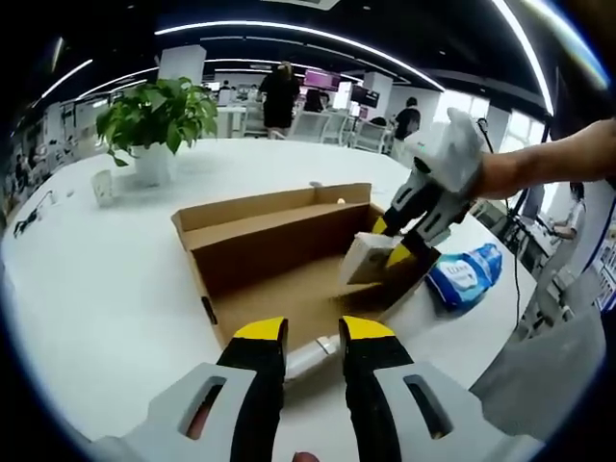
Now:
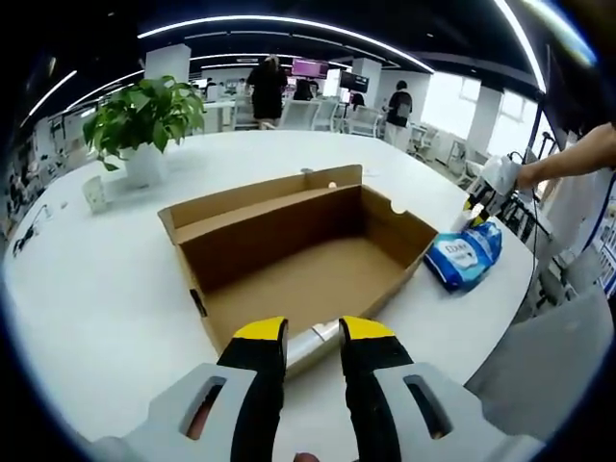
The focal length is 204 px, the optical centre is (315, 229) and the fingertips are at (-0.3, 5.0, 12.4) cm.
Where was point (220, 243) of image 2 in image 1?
[231, 250]
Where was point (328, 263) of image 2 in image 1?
[335, 277]
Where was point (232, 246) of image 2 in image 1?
[242, 256]
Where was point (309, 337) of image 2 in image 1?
[313, 348]
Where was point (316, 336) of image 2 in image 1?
[320, 348]
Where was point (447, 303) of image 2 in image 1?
[445, 323]
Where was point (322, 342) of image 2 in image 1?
[326, 354]
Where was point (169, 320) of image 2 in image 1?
[176, 322]
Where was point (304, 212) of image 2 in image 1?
[314, 226]
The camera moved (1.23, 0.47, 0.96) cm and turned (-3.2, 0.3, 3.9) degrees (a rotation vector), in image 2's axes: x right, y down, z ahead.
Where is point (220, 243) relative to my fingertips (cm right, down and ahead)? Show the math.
Match in image 1: (231, 250)
Lens distortion: too large to triangulate
Estimated depth ~ 21.0 cm
Right of the camera ~ -10.5 cm
Down from the camera ~ 1.5 cm
Offset = (right, down, depth) - fingertips = (-10.5, 1.5, 21.0) - (-0.3, 5.0, 12.4) = (-10.2, -3.5, 8.6) cm
Between the fingers? no
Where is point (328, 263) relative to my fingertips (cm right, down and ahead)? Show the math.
Match in image 1: (335, 277)
Lens distortion: small
With the camera's turn undone = (335, 277) rotated by (3.2, -0.3, -3.9) degrees = (336, 264)
Shift in x = 336 - 328 = 8 px, too small to triangulate
Estimated depth ~ 30.1 cm
Right of the camera = (x - centre x) * depth / focal length = (328 - 315) * 30.1 / 204 = 1.9 cm
Down from the camera = (y - centre y) * depth / focal length = (263 - 229) * 30.1 / 204 = 5.0 cm
Offset = (right, down, depth) - fingertips = (1.9, 5.0, 30.1) - (-0.3, 5.0, 12.4) = (2.2, 0.0, 17.7) cm
Between the fingers? no
